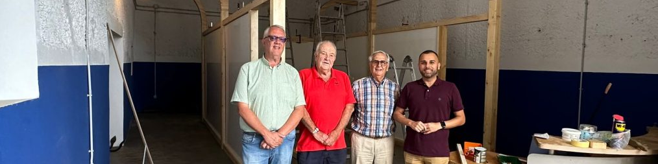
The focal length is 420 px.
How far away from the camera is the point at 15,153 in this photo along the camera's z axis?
1650mm

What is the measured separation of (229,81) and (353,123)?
8.50ft

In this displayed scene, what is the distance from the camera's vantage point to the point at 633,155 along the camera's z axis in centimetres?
272

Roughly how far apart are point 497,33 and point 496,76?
0.49 meters

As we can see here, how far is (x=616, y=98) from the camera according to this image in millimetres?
4348

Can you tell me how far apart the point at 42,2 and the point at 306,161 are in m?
1.68

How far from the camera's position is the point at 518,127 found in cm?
555

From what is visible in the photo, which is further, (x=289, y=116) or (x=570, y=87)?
(x=570, y=87)

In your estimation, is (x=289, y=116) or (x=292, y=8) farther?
(x=292, y=8)

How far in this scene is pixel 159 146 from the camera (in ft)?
20.8

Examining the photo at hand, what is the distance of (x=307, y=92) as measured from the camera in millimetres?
2807

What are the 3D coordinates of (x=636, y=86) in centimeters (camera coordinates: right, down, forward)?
(306, 5, 418)

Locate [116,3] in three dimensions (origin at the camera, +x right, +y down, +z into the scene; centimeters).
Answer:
(-264, -98, 534)

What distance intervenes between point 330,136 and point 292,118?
0.31 meters

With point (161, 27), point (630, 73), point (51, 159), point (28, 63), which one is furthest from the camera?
point (161, 27)

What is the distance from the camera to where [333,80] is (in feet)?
9.21

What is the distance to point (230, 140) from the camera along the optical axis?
5419mm

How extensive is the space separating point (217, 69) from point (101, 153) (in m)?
2.73

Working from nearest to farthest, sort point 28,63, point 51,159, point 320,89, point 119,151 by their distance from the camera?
point 28,63 < point 51,159 < point 320,89 < point 119,151

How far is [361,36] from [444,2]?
1.47 metres

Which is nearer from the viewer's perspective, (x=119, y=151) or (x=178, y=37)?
(x=119, y=151)

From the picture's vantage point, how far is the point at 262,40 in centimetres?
278

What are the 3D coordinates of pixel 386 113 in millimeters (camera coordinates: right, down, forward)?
(397, 216, 2930)
